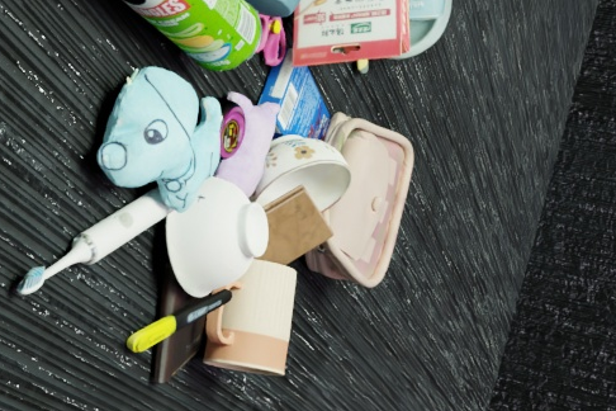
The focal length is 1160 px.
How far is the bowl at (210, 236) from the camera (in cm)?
107.1
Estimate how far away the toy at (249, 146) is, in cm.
114.1
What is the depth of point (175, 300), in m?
1.106
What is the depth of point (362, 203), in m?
1.321
